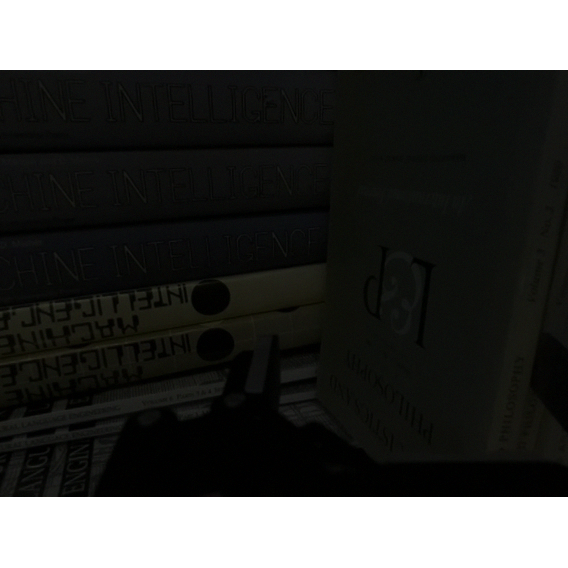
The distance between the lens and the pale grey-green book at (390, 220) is 0.222 m.
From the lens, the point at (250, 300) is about 0.296 m away.
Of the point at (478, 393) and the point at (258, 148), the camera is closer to the point at (478, 393).
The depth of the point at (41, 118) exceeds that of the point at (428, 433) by 0.037 m.
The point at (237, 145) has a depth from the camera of 0.270 m.
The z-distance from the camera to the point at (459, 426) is 0.180 m.
